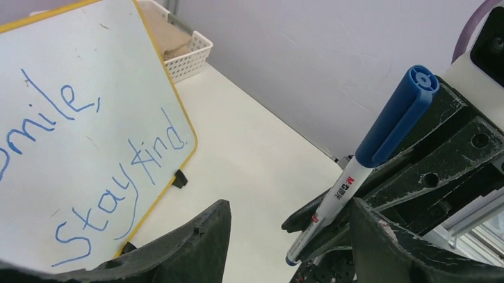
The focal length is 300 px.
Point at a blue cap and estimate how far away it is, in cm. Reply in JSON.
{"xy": [410, 101], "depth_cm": 9.7}
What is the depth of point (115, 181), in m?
0.400
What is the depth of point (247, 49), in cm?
83.0
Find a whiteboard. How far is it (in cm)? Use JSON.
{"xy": [94, 137], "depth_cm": 37.2}
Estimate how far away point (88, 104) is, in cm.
36.4
